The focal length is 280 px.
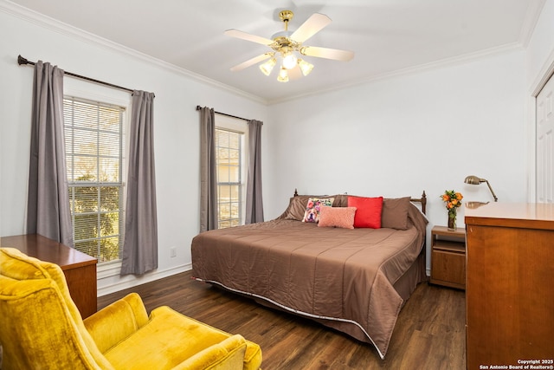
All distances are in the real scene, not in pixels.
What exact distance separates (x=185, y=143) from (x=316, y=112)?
210cm

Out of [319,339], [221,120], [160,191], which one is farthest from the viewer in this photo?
[221,120]

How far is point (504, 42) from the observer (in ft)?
9.77

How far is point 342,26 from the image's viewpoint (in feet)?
8.72

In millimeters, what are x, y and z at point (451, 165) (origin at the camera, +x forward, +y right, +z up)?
(3424, 2108, 230)

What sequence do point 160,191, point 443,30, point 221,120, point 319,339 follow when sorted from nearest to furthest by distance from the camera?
point 319,339 < point 443,30 < point 160,191 < point 221,120

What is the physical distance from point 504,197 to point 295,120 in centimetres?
301

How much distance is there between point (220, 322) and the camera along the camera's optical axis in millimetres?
2383

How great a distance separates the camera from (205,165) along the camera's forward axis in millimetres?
3906

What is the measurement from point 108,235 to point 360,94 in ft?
12.2

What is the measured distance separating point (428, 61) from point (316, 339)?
3.34 meters

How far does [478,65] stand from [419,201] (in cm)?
170

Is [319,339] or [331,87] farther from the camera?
[331,87]

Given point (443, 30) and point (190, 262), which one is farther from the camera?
point (190, 262)

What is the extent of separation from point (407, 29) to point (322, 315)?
270 centimetres

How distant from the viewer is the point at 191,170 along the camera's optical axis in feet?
12.7

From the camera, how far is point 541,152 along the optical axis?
2.65 metres

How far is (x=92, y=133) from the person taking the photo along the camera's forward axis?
298 cm

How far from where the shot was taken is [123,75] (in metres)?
3.17

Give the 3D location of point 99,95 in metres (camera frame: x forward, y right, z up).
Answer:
(2.97, -1.86, 0.93)

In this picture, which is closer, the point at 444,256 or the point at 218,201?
the point at 444,256

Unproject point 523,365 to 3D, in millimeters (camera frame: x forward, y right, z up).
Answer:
(870, 756, -553)

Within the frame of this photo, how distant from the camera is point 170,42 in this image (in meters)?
3.03
